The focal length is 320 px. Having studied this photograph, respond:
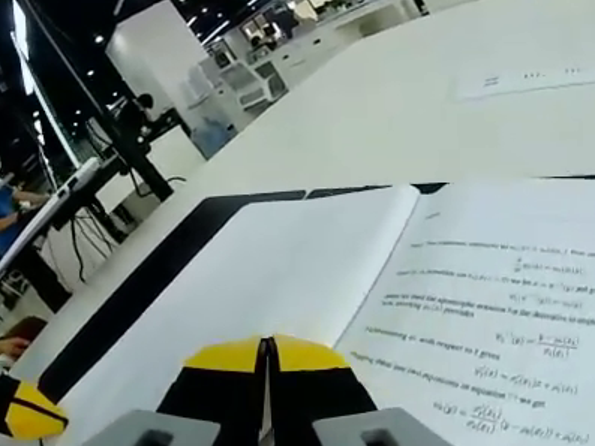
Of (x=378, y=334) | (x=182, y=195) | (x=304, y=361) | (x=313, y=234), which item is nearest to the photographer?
(x=304, y=361)

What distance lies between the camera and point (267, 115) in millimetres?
605

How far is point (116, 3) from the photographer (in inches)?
121.78

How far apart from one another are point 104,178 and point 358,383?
0.52 meters

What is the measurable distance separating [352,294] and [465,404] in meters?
0.07

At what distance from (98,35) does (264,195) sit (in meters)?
5.14

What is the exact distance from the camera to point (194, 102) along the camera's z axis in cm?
383.9

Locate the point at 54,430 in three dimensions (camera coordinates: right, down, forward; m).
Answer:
(-0.171, 0.161, 0.144)

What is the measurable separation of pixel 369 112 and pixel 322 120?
81 millimetres

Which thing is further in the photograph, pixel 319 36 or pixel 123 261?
pixel 319 36

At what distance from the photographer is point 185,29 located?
155.99 inches

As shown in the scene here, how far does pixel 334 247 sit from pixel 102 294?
0.31 meters

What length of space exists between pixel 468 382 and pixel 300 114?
1.476ft

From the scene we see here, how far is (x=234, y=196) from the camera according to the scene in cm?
34.3

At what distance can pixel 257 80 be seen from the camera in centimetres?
285.8

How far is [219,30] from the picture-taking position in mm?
4689

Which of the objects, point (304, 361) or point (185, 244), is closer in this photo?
point (304, 361)

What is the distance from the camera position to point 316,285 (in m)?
0.16

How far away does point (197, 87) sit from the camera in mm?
3593

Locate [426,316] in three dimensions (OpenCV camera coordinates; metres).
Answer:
(0.049, 0.036, 0.110)

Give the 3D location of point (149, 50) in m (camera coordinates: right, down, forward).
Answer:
(-2.045, -2.439, 3.625)

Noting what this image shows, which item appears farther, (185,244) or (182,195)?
(182,195)

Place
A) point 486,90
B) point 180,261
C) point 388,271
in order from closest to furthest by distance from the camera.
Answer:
point 388,271 → point 486,90 → point 180,261
